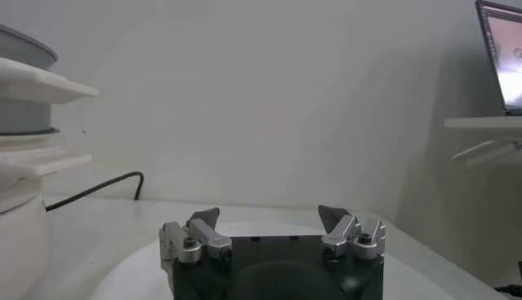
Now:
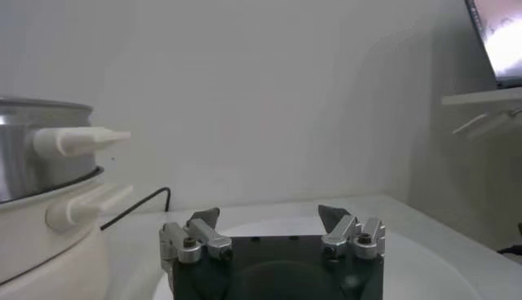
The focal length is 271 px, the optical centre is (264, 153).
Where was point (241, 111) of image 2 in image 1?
[235, 102]
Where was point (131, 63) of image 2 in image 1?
[122, 30]
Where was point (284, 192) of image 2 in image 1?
[267, 197]
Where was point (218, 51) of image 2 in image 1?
[219, 34]
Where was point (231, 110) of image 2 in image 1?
[223, 99]
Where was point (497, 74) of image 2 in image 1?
[506, 102]
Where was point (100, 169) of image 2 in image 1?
[54, 130]
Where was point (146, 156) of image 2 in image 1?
[122, 135]
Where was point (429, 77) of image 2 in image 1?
[434, 98]
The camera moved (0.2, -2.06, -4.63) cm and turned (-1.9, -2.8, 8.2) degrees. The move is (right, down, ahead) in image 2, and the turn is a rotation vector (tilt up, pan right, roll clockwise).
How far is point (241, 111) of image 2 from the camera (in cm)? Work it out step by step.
Match in image 1: (235, 102)
Lens distortion: small
Without the rotation = (235, 102) rotated by (1.9, 2.8, -8.2) degrees = (241, 97)
Parallax in y = 97 - 111 = -14 px
Pixels from centre = 97 - 153 = -56 px
Depth = (focal length × move down - pixels from centre × move ahead) / parallax = (271 × (-2.06) - (-56) × (-4.63)) / (-14) = (-558.26 - 259.28) / (-14) = -817.54 / (-14) = 58.4 cm
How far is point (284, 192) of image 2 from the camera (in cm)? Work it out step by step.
Match in image 1: (267, 197)
Lens distortion: small
Without the rotation = (267, 197) rotated by (1.9, 2.8, -8.2) degrees = (286, 186)
Parallax in y = 186 - 192 = -6 px, too small to triangulate
Estimated depth ≈ 62.1 cm
